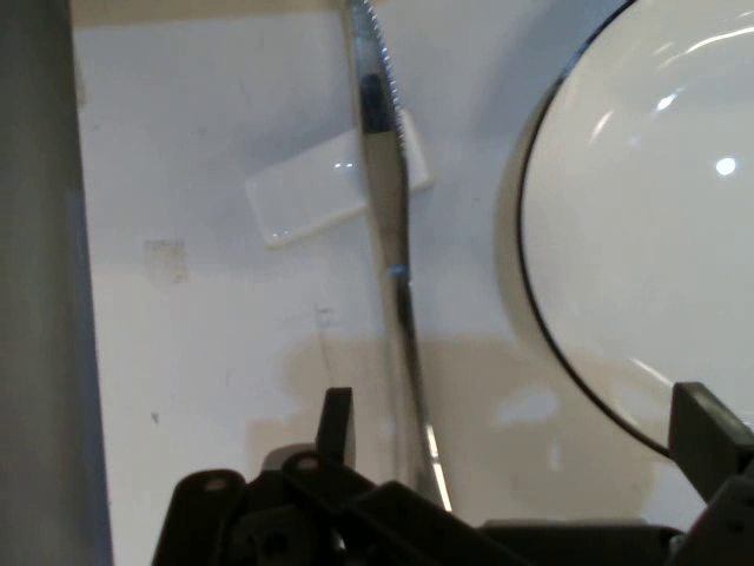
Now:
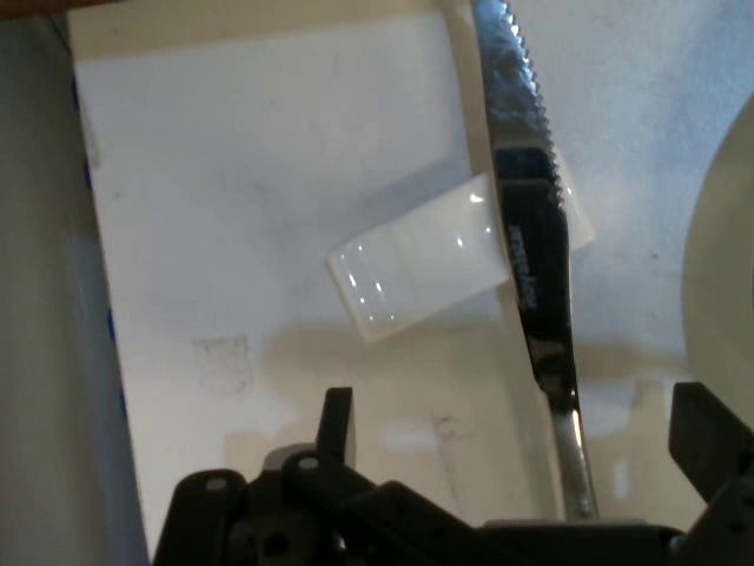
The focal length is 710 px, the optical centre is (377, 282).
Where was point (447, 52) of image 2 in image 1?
[340, 38]
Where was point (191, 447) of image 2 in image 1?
[138, 323]
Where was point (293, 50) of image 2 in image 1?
[231, 29]
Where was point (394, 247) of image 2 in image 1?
[289, 177]
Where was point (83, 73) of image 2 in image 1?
[78, 36]
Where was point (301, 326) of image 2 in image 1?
[224, 236]
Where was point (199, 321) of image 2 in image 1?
[150, 228]
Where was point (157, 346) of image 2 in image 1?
[118, 245]
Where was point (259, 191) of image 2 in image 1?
[199, 133]
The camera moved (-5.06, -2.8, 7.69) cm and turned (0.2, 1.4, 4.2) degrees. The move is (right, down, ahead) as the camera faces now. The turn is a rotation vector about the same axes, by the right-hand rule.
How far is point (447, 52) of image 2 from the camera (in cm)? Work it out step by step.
Match in image 1: (340, 38)
Lens distortion: small
With the camera's turn undone = (340, 38) rotated by (-0.2, -1.4, -4.2) degrees = (305, 44)
Shift in x = 305 - 447 = -142 px
Pixels from centre = 305 - 377 = -72 px
Depth = (focal length * move right - pixels from centre * move ahead) / shift = (710 * (-5.06) - (-72) * 7.69) / (-142) = (-3592.6 - (-553.68)) / (-142) = -3038.92 / (-142) = 21.4 cm
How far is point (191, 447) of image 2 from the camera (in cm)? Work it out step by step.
Match in image 1: (138, 323)
Lens distortion: small
With the camera's turn undone = (138, 323) rotated by (-0.2, -1.4, -4.2) degrees = (122, 344)
Shift in y = 344 - 447 = -103 px
Pixels from centre = 344 - 282 = 62 px
Depth = (focal length * move down - pixels from centre * move ahead) / shift = (710 * (-2.8) - 62 * 7.69) / (-103) = (-1988 - 476.78) / (-103) = -2464.78 / (-103) = 23.9 cm
